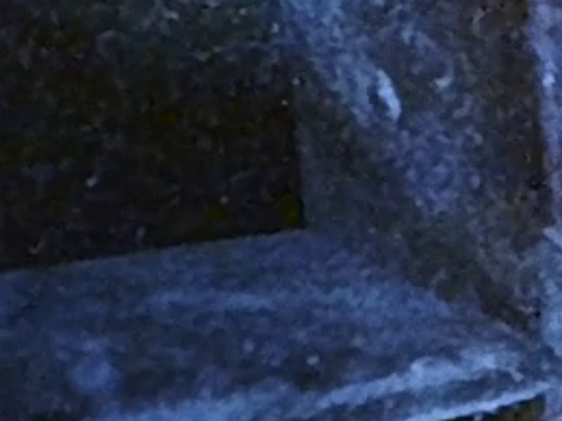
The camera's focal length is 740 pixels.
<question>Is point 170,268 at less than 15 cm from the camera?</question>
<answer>Yes.</answer>
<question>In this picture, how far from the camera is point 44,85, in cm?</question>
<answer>8.7</answer>
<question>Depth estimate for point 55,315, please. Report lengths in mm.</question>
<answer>67</answer>
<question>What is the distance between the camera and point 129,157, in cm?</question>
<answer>9.2</answer>
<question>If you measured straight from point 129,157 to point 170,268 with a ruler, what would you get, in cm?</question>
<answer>1.7</answer>
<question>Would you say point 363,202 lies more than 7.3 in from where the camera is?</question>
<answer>No.</answer>
